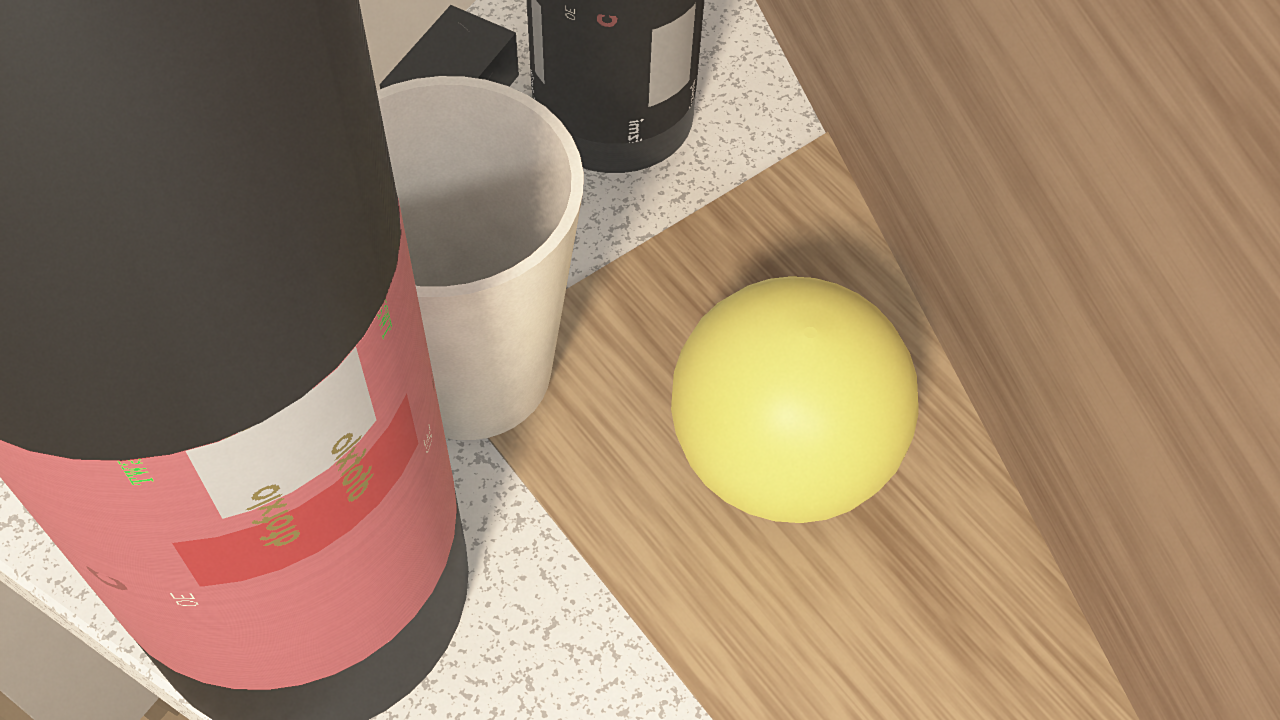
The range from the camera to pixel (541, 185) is 36.2 centimeters.
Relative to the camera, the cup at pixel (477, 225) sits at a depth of 39.0 centimeters.
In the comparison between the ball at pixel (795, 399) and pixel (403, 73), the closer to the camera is the ball at pixel (795, 399).
